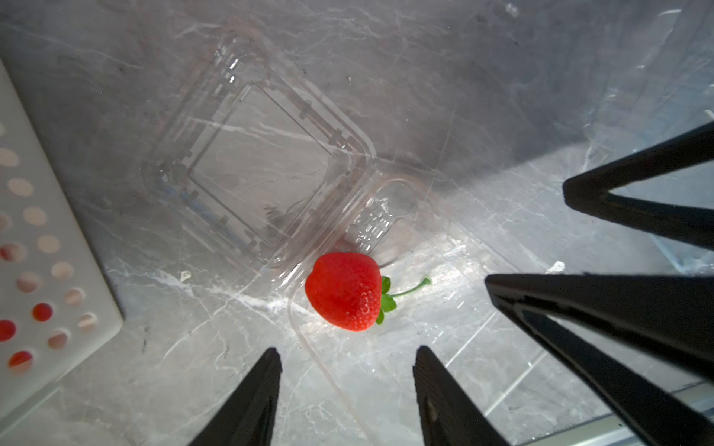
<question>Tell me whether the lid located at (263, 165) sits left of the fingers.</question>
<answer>yes</answer>
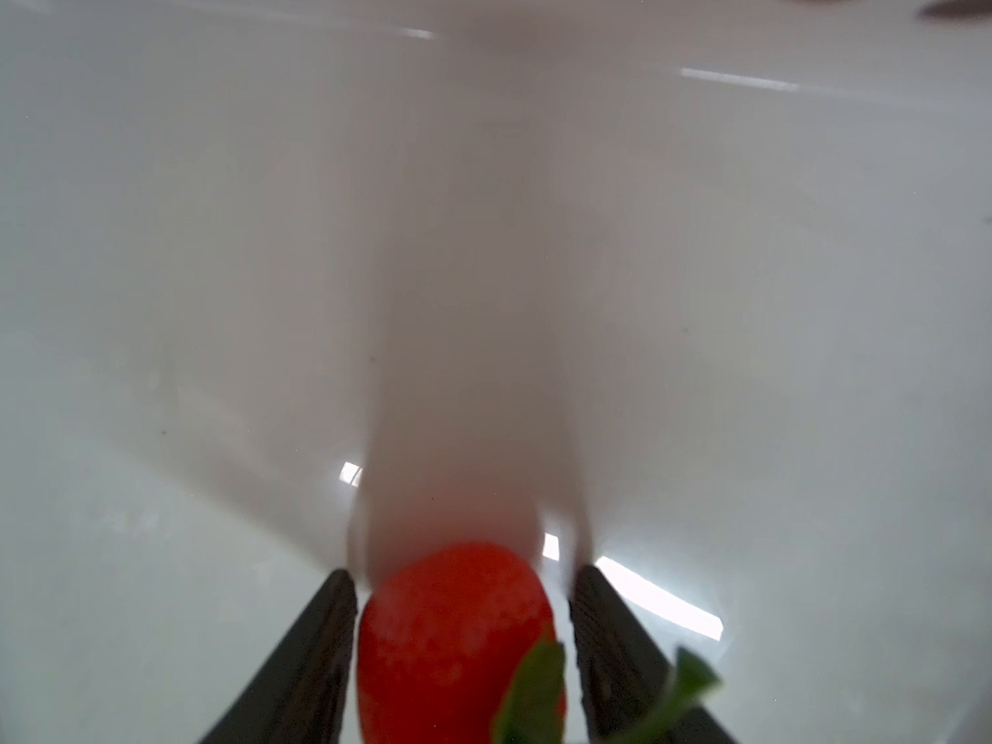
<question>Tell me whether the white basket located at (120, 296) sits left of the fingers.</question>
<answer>yes</answer>
